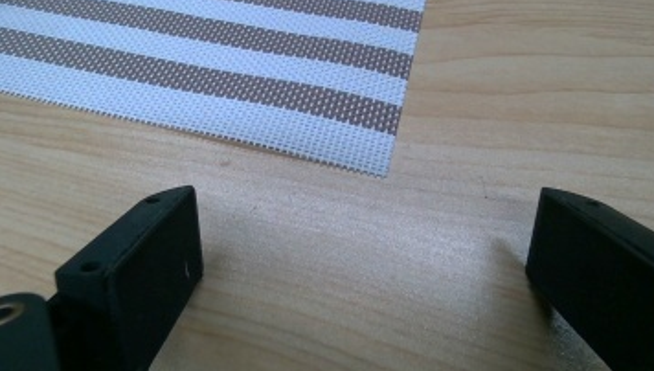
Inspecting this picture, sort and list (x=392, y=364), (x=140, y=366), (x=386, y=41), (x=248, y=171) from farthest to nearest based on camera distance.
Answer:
(x=386, y=41) > (x=248, y=171) > (x=392, y=364) > (x=140, y=366)

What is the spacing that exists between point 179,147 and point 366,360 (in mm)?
78

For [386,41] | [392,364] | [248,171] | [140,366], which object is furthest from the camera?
[386,41]

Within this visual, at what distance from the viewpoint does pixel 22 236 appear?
0.349 feet

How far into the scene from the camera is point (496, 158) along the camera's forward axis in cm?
11.6

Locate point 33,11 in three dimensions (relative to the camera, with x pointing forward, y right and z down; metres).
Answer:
(0.147, -0.109, -0.065)

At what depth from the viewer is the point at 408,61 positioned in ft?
0.437

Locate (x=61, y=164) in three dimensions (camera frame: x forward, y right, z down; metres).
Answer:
(0.117, -0.078, -0.006)

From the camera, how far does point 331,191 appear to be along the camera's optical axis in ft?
0.365

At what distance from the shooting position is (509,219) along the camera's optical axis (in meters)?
0.107

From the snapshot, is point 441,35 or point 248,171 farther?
point 441,35

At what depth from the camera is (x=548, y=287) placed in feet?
0.280

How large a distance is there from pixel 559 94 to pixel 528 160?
30 mm

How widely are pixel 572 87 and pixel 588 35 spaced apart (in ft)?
0.089

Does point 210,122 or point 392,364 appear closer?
point 392,364

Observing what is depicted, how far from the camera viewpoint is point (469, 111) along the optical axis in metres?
0.124

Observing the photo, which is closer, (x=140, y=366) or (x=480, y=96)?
(x=140, y=366)

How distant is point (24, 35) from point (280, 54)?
9.3cm

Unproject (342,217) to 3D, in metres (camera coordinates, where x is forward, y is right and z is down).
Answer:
(0.107, 0.004, 0.009)

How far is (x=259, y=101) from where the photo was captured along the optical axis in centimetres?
12.6

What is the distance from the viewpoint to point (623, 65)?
0.133 meters

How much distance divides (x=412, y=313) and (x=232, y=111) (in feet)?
0.258

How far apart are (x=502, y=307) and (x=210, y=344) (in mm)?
70
